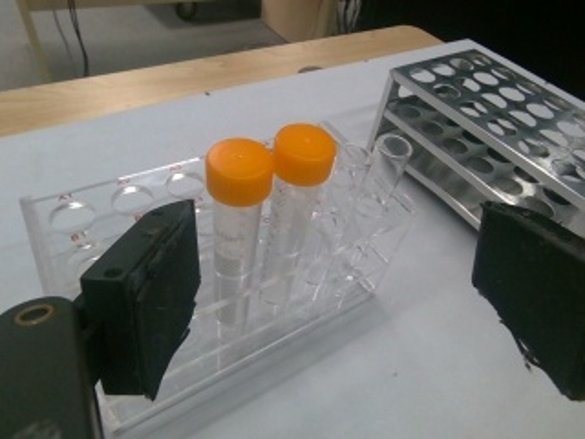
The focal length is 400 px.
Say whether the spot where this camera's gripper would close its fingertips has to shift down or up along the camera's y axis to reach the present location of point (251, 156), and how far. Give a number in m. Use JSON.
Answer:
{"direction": "up", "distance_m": 0.021}

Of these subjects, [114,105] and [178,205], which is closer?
[178,205]

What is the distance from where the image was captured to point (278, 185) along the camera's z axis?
13.5cm

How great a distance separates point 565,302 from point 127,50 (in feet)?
6.812

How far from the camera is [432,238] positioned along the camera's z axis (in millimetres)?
279

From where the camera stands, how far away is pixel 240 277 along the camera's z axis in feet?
0.500

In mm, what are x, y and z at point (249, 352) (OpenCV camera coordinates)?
(-22, 68, 205)

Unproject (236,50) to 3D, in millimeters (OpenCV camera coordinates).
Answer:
(-274, -833, 1952)

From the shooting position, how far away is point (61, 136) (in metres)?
0.300

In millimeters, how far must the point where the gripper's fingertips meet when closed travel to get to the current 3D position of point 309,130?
38

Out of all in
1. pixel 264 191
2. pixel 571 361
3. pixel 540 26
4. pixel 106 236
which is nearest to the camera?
pixel 571 361

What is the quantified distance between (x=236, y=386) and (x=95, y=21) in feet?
7.528

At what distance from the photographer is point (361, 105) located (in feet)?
1.274

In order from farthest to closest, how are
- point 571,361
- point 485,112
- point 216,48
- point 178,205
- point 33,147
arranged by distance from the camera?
point 216,48, point 33,147, point 485,112, point 178,205, point 571,361

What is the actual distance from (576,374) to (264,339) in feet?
0.529

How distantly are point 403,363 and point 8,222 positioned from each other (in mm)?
246

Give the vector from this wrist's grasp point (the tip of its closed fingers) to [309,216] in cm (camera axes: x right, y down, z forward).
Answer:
(-0.4, -0.3, 3.9)

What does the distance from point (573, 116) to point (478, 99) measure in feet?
0.223

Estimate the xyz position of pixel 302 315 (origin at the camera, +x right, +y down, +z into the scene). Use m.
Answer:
(0.006, 0.053, 0.221)

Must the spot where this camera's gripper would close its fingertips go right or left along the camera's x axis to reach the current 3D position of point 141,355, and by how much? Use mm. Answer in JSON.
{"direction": "left", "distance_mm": 36}

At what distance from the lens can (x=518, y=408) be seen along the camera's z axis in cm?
20.2

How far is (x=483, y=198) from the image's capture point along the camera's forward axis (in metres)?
0.272

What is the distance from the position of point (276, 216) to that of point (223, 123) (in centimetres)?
21.4

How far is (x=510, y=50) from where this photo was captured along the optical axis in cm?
106.3

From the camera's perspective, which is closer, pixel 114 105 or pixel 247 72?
pixel 114 105

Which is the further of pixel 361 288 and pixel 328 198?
pixel 361 288

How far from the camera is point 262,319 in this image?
19.6cm
